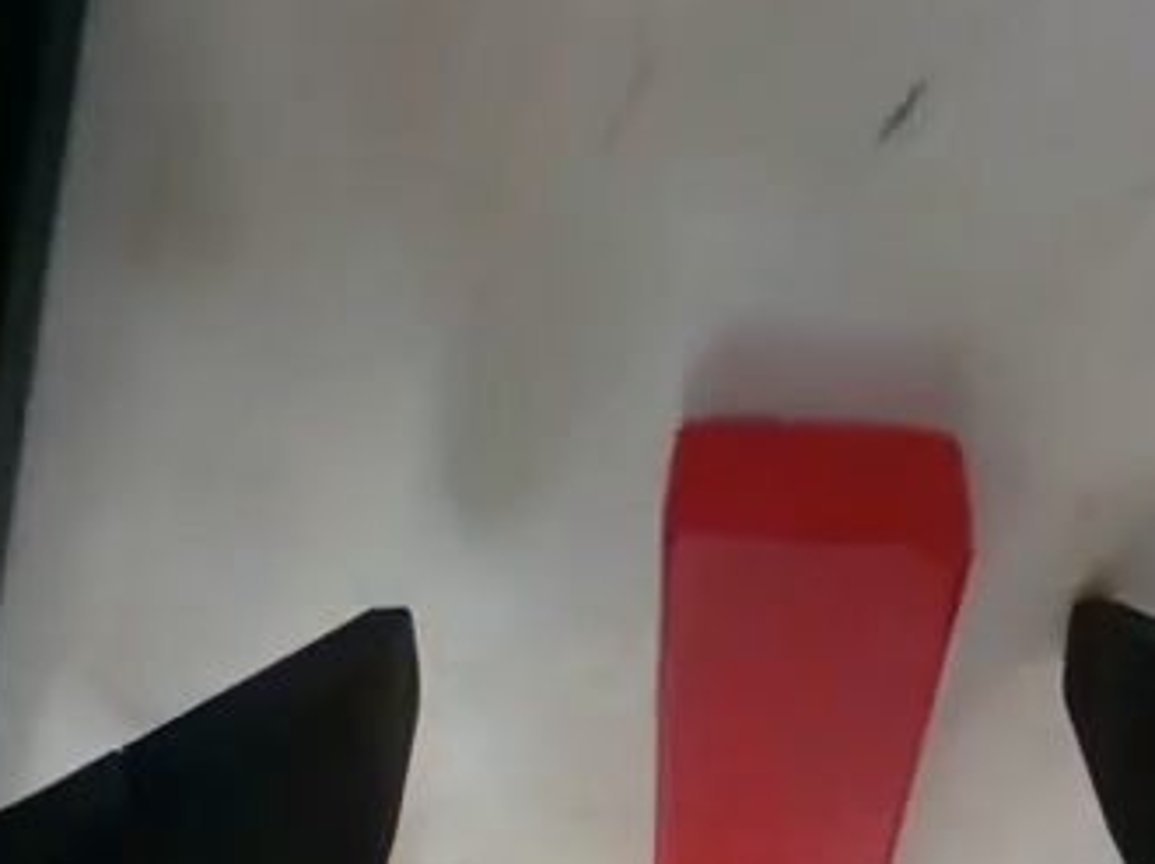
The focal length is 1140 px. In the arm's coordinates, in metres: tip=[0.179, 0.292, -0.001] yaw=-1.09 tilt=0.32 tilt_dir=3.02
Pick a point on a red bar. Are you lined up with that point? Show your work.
Red bar: pixel (803, 694)
Where the gripper would land: (742, 661)
Gap right in the picture ≈ 0.006 m
Gap up in the picture ≈ 0.005 m (measured parallel to the ground, though from here the point appears below the landing spot)
Picture right, in the arm's axes = (cos(yaw), sin(yaw)) = (cos(-1.09), sin(-1.09)) = (0.462, -0.887)
Picture up, in the arm's axes = (-sin(yaw), cos(yaw)) = (0.887, 0.462)
Move = gap right × picture right + gap up × picture up = 0.006 × (0.462, -0.887) + 0.005 × (0.887, 0.462) = (0.007, -0.003) m
New position = tip + move = (0.179, 0.292) + (0.007, -0.003) = (0.186, 0.289) m
Distance to move = √(0.007² + (-0.003)²) = 0.008 m
Lined up (within 0.02 m)? 0.008 < 0.02, so yes
